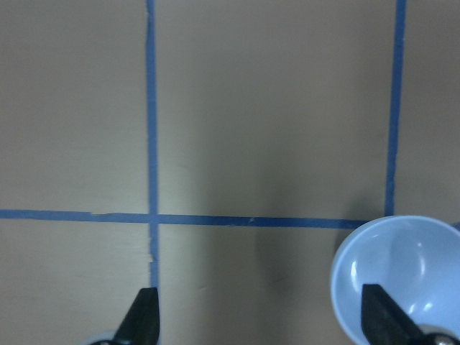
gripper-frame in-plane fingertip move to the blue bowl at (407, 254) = 16 cm right, 4 cm down
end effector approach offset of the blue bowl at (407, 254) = 17 cm
